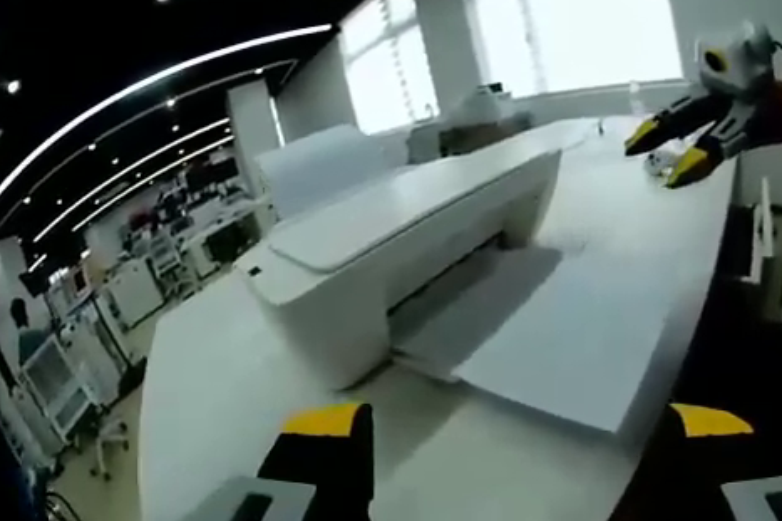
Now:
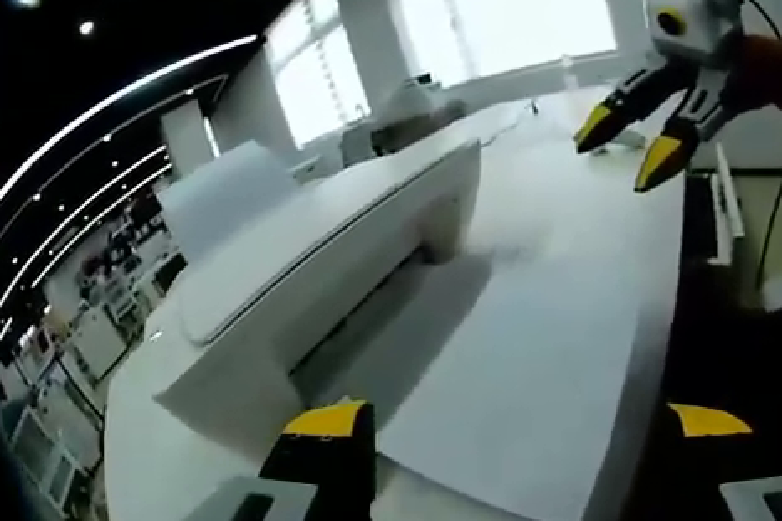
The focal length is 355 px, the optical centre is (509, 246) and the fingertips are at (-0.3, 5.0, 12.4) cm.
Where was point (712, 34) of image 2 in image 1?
[747, 74]
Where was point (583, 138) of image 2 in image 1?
[631, 144]
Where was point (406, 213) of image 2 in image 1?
[500, 200]
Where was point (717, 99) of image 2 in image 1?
[742, 126]
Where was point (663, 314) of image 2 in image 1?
[695, 308]
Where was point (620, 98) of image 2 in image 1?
[666, 116]
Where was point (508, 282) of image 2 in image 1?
[572, 270]
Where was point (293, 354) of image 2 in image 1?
[389, 301]
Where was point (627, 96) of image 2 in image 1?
[672, 116]
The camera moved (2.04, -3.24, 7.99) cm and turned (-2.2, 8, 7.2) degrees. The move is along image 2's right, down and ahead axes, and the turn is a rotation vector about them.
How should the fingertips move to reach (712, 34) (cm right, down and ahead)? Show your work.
Match in image 1: (747, 74)
Lens distortion: too large to triangulate
Depth by eye ≈ 19.1 cm
Right of the camera ≈ 14.7 cm
Down from the camera ≈ -15.4 cm
From the fingertips = (right, down, depth) - fingertips = (14.7, -15.4, 19.1) - (-0.3, 5.0, 12.4) = (15.0, -20.4, 6.7) cm
Between the fingers? no
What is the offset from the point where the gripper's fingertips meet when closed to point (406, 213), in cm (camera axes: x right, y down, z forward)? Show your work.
Match in image 1: (500, 200)
Lens distortion: too large to triangulate
Depth by eye ≈ 31.4 cm
Right of the camera ≈ -9.5 cm
Down from the camera ≈ -3.0 cm
From the fingertips = (right, down, depth) - fingertips = (-9.5, -3.0, 31.4) - (-0.3, 5.0, 12.4) = (-9.2, -8.0, 19.0) cm
Between the fingers? no
